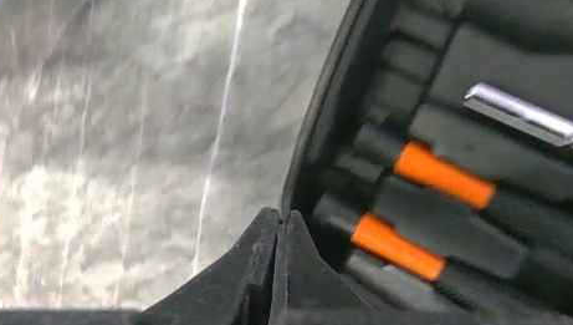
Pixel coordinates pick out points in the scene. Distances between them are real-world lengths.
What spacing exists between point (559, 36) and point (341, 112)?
0.241ft

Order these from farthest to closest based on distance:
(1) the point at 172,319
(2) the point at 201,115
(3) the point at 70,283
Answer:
(3) the point at 70,283
(2) the point at 201,115
(1) the point at 172,319

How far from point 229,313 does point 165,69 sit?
0.187m

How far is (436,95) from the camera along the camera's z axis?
0.178 metres

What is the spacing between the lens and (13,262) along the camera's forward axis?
0.298m

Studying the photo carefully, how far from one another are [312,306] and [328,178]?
0.115 m

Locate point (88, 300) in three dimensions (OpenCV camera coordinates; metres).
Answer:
(-0.101, 0.071, 0.279)

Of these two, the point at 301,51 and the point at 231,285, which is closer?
the point at 231,285

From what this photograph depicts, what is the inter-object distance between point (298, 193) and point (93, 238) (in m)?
0.132

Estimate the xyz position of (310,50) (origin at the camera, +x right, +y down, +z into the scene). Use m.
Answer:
(0.010, -0.046, 0.220)

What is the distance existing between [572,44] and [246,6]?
127 mm

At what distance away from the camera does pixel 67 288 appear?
28.4cm

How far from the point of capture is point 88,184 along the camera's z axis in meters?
0.271

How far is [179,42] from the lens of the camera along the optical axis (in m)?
0.243

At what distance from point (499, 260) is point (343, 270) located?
52 mm

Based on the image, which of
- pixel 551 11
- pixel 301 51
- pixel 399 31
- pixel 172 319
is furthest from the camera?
pixel 301 51

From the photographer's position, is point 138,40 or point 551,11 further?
point 138,40

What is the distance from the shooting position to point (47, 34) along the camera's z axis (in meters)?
0.271

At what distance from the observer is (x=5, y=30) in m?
0.282

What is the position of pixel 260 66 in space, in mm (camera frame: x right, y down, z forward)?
(-11, -41, 229)

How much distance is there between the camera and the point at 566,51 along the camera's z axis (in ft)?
0.534

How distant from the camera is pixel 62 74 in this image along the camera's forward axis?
0.270 meters

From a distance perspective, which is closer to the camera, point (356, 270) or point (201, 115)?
point (356, 270)
